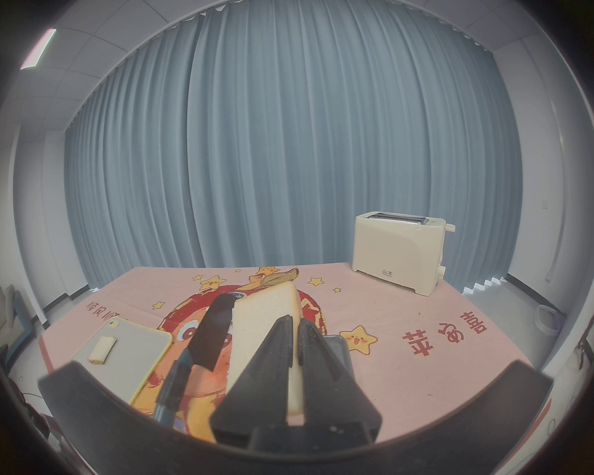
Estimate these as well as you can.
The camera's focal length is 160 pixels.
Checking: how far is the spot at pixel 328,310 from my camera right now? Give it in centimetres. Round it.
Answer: 31 cm
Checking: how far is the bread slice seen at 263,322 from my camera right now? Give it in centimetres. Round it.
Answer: 9 cm
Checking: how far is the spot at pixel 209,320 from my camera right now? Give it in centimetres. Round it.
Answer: 22 cm
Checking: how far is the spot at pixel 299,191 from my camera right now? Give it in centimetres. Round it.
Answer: 92 cm
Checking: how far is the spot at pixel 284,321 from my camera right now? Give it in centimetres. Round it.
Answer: 8 cm
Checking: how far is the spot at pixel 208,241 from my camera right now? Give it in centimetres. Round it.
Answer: 102 cm
